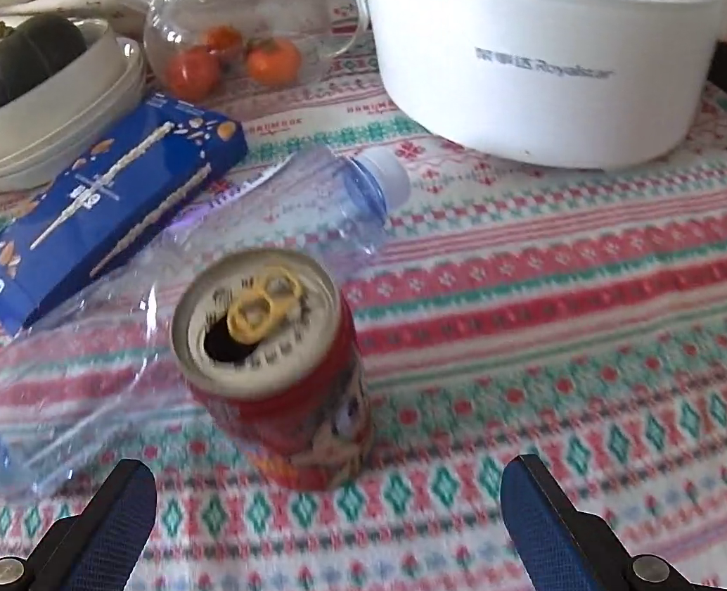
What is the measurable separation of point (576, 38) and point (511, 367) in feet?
0.491

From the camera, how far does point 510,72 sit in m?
0.228

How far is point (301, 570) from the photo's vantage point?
172 mm

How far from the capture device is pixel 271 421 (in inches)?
5.27

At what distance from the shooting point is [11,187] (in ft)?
1.040

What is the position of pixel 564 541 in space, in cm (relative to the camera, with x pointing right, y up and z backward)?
(3.0, -3.6, -6.8)

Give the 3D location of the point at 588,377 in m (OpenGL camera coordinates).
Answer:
(0.095, -0.034, -0.206)

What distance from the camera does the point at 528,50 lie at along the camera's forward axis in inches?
8.46

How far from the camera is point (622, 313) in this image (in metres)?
0.222

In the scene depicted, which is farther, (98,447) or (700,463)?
(98,447)

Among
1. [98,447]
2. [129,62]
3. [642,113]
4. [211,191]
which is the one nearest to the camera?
[98,447]

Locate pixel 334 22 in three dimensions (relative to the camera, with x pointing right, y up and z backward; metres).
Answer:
(-0.018, 0.192, -0.334)

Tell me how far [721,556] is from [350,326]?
170 mm

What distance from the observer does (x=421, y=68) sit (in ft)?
0.865

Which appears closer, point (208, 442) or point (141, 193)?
point (208, 442)

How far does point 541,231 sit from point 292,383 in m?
0.177

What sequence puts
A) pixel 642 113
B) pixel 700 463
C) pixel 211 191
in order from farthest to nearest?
1. pixel 211 191
2. pixel 642 113
3. pixel 700 463

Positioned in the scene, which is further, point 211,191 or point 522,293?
point 211,191

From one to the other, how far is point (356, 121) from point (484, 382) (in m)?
0.195

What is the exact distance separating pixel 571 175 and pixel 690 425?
6.09 inches

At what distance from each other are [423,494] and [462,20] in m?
0.206

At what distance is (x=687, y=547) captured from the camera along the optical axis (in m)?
0.156

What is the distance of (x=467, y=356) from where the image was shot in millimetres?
220
